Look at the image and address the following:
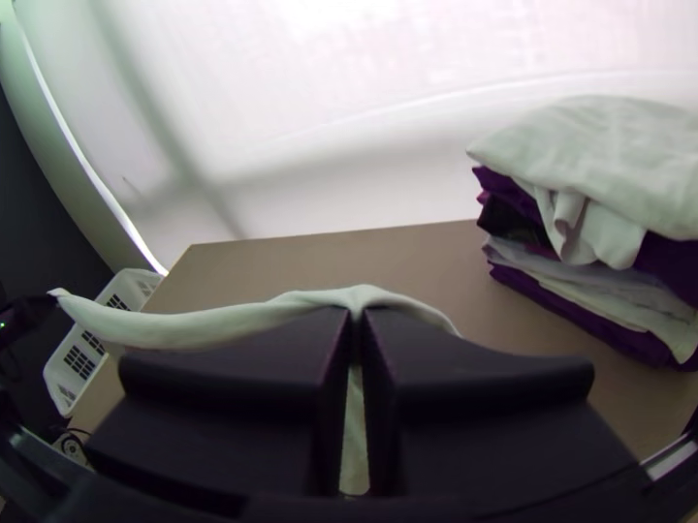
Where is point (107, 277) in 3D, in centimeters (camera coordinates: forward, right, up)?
(147.3, -131.9, -13.0)

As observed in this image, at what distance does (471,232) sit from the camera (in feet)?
1.80

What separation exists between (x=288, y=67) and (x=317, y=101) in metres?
0.09

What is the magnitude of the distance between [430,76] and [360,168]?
24.2 cm

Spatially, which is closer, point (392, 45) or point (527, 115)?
point (527, 115)

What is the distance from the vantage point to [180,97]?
0.65 meters

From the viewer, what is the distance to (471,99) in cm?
49.4

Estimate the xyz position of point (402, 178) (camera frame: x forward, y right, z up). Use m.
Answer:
(0.649, 0.108, 0.166)

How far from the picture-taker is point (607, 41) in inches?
12.92

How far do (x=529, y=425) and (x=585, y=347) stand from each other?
0.39 metres

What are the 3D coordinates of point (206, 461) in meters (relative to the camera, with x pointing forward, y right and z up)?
(0.033, -0.017, -0.025)

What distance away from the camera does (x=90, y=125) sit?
2.602ft

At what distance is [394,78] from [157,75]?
0.57 meters

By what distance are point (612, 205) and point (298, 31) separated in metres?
0.55

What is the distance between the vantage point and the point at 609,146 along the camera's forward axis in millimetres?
231

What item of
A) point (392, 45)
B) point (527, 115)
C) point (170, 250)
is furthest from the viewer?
point (170, 250)

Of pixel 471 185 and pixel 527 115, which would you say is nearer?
pixel 527 115

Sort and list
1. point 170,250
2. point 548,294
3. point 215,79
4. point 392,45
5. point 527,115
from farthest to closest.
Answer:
point 170,250, point 215,79, point 392,45, point 548,294, point 527,115

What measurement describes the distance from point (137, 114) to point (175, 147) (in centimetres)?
16.4

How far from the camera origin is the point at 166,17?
0.50 metres

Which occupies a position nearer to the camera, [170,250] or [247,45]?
[247,45]

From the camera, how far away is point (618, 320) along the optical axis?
0.873 ft

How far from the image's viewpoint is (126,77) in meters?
0.64
